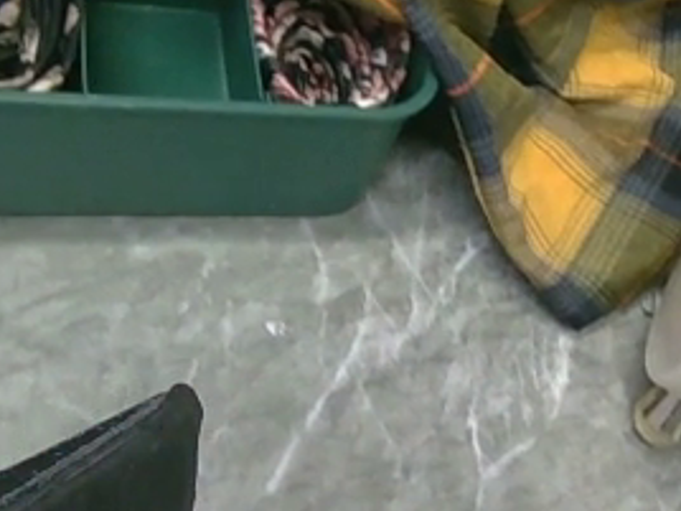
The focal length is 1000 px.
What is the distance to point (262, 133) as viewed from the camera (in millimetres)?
363

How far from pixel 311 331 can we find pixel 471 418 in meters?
0.073

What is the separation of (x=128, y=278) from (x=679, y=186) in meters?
0.234

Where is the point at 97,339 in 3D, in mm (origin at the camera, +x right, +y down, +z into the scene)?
(-87, 31, 387)

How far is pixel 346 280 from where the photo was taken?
16.56 inches

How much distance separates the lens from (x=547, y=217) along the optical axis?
16.34 inches

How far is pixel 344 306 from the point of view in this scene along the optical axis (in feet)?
1.361

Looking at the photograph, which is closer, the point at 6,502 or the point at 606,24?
the point at 6,502

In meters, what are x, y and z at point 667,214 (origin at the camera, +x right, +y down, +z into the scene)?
(0.144, -0.018, 0.424)

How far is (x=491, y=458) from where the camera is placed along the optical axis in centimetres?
39.3

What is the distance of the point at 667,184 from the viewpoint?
0.426 m

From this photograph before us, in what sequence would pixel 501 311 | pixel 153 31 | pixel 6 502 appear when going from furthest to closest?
1. pixel 153 31
2. pixel 501 311
3. pixel 6 502

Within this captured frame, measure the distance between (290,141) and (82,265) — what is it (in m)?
0.097

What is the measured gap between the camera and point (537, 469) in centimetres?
39.4

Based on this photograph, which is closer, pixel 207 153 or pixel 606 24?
pixel 207 153

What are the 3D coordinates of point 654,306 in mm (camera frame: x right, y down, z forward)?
(145, 23, 443)

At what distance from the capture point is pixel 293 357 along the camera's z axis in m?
0.399

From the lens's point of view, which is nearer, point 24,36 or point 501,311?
point 24,36

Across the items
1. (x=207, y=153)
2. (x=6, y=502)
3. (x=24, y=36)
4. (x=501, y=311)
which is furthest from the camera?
(x=501, y=311)

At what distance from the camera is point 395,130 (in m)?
0.375

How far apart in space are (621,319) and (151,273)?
203 millimetres

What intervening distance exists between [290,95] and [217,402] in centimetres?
11.7

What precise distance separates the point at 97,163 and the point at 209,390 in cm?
9.1
